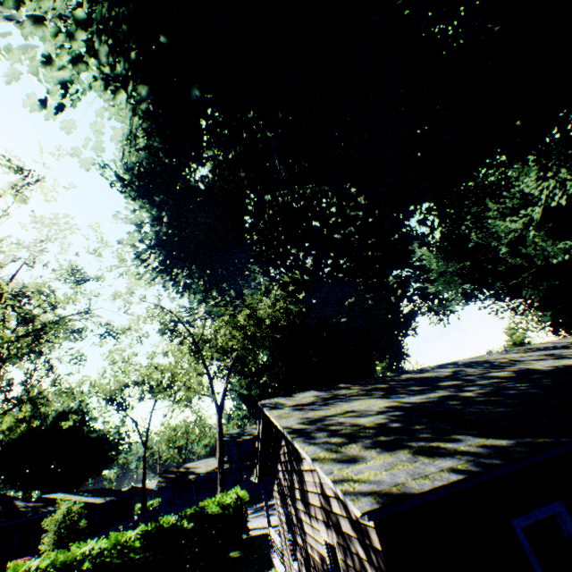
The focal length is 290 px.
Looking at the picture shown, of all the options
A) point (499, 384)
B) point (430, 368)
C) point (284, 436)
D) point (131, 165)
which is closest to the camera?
point (499, 384)

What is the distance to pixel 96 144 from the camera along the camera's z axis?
279 inches

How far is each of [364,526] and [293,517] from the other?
598 centimetres

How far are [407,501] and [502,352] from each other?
37.3 feet

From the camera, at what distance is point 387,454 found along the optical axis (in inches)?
158

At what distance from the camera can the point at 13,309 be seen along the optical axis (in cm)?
1498

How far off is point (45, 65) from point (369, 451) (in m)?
7.66

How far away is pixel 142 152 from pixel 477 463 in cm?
948

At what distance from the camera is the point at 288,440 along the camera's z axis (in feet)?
27.7

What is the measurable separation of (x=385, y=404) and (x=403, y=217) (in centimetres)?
436

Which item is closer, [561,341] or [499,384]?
[499,384]

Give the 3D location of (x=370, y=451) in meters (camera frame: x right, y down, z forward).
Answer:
(1.24, 2.43, 4.20)

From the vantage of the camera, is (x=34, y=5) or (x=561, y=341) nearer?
(x=34, y=5)

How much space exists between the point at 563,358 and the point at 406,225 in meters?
8.98

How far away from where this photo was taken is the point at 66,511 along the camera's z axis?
21250mm

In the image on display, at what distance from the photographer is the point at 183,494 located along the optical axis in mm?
43156

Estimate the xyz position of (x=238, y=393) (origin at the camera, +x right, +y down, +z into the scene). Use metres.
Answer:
(-7.50, 16.89, 44.84)

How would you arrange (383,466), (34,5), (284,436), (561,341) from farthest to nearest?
1. (561,341)
2. (284,436)
3. (34,5)
4. (383,466)

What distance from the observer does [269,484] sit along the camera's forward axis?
41.5 m

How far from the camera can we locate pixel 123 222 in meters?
5.84

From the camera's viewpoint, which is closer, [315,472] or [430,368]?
[315,472]

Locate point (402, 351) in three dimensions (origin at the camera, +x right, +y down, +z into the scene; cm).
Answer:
(1824, 1027, 4472)

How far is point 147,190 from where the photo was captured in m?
9.07
